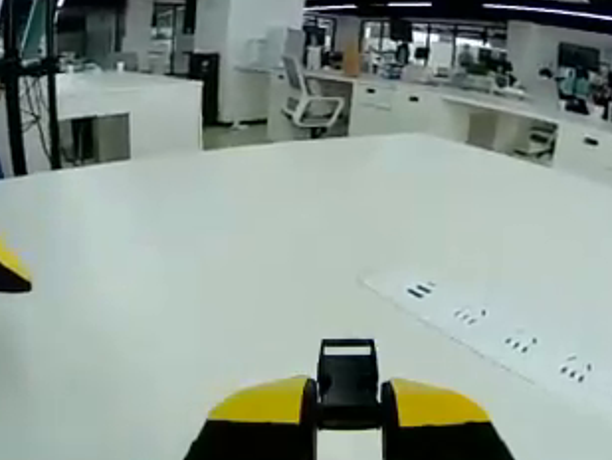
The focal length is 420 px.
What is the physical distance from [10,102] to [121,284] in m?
0.745

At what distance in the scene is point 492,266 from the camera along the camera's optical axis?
0.327 m

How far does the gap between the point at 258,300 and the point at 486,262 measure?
7.61 inches

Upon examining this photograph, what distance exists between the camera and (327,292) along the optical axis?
28.6cm

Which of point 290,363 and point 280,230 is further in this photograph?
point 280,230

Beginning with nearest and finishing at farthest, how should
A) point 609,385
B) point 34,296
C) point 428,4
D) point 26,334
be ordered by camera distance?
point 609,385, point 26,334, point 34,296, point 428,4

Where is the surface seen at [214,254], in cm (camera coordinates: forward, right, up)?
(33.1, -7.3, -2.0)

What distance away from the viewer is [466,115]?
2.527 meters

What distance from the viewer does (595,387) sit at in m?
0.185

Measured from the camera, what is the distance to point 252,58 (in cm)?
446.7

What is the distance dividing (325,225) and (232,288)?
0.458ft

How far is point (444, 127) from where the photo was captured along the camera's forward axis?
2477 mm

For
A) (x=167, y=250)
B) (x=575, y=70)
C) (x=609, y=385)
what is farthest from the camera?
(x=575, y=70)

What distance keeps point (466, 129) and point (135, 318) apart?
2.699m

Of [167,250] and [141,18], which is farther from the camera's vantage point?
[141,18]

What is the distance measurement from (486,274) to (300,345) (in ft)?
0.558

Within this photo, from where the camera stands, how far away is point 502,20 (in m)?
4.222

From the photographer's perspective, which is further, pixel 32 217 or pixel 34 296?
pixel 32 217

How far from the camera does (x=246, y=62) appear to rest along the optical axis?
14.752 ft

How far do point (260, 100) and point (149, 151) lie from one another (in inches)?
116.78

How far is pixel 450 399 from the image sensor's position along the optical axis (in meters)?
0.097

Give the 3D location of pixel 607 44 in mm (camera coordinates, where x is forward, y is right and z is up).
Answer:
(3514, 3402, 2094)

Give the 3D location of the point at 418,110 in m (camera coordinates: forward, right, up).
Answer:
(2.511, 0.710, 0.760)
